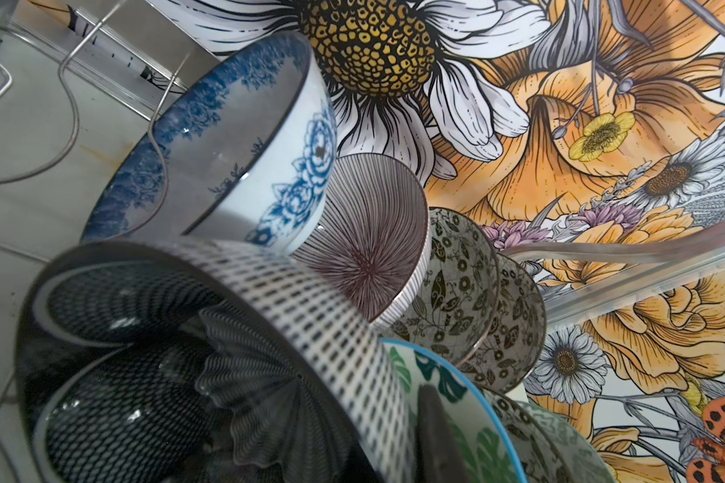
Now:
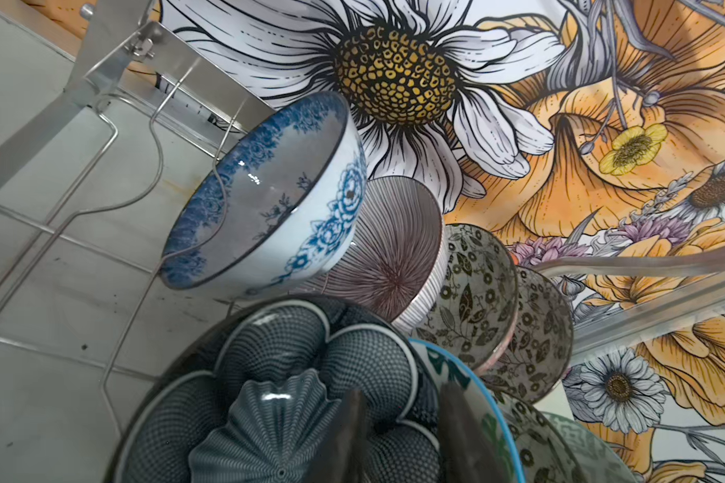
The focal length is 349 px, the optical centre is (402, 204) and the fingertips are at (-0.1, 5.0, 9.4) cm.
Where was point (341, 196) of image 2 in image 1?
[309, 153]
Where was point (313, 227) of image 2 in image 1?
[276, 193]
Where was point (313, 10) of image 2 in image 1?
out of view
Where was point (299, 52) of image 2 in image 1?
[257, 0]
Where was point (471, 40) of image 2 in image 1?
[456, 6]
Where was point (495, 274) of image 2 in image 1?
[471, 261]
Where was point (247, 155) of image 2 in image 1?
[187, 119]
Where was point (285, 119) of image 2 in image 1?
[230, 73]
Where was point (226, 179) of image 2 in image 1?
[163, 149]
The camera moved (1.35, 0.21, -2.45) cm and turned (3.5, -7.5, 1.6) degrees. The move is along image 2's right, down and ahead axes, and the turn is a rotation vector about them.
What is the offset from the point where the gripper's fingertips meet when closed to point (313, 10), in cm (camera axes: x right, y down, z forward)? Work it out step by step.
In image 1: out of view, so can't triangulate
Depth ≈ 25.5 cm
Right of the camera ≈ -6.5 cm
Down from the camera ≈ -13.3 cm
Offset = (right, down, depth) − fingertips = (-6.5, -13.3, 25.5) − (-0.1, 5.0, 9.4) = (-6.4, -18.3, 16.1) cm
Would the fingertips close on that exact spot? no
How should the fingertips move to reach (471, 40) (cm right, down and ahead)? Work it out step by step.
In image 1: (456, 6)
Lens distortion: small
With the camera's turn undone = (456, 6) rotated by (-3.5, 7.5, -1.6) degrees = (496, 26)
Shift in x = 496 − 471 = 25 px
Pixels from centre = 496 − 402 = 94 px
Depth = (focal length × move right − pixels from centre × move ahead) ÷ shift = (349 × 1.35 − 94 × (-2.45)) ÷ 25 = (471.15 − (-230.3)) ÷ 25 = 701.45 ÷ 25 = 28.1 cm
Right of the camera ≈ 5.6 cm
Down from the camera ≈ -12.3 cm
Offset = (right, down, depth) − fingertips = (5.6, -12.3, 28.1) − (-0.1, 5.0, 9.4) = (5.7, -17.3, 18.7) cm
Would the fingertips close on that exact spot? no
